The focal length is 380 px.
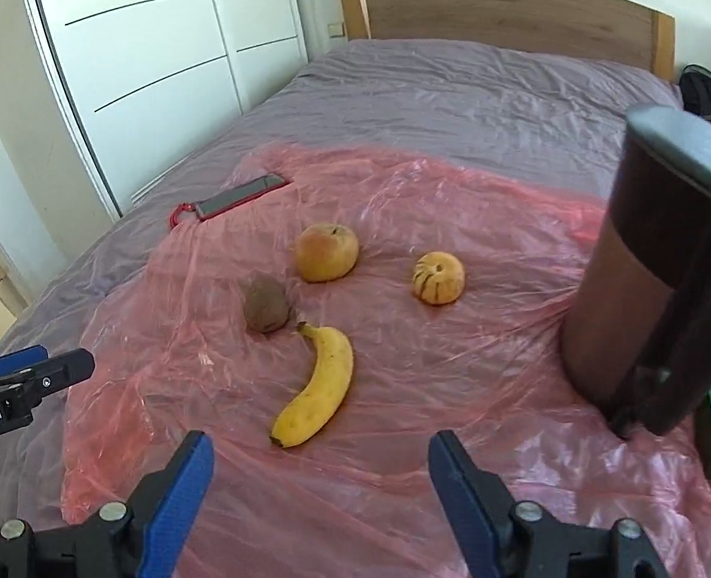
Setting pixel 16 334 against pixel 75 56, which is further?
pixel 75 56

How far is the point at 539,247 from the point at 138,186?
1.09m

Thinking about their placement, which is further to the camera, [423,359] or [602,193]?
[602,193]

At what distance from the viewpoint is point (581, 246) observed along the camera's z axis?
15.91 inches

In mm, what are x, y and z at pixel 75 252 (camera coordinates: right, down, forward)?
(-1078, -180, 1171)

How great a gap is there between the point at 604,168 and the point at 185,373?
77.1 centimetres

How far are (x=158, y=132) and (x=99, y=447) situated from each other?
107.0 centimetres

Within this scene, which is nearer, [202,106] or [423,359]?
[423,359]

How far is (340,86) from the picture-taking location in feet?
3.64

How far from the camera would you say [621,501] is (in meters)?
0.20

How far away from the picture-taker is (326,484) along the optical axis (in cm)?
24.6

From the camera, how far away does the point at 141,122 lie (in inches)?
37.11

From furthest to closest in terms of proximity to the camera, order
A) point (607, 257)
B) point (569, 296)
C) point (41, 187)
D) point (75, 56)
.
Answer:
point (41, 187)
point (75, 56)
point (569, 296)
point (607, 257)

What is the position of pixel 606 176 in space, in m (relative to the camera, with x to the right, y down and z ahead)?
(0.466, -0.222, 0.565)

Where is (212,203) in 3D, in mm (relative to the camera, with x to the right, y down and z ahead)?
(-249, -157, 624)

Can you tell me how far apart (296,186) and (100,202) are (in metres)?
0.70

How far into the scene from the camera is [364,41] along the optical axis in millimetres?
1390

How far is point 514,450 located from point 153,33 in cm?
135.4

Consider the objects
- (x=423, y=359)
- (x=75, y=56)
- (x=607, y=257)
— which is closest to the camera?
(x=607, y=257)

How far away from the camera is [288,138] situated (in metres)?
0.79

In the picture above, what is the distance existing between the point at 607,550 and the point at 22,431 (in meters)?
0.53

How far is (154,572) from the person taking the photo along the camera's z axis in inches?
2.02

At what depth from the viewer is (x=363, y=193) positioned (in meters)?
0.52
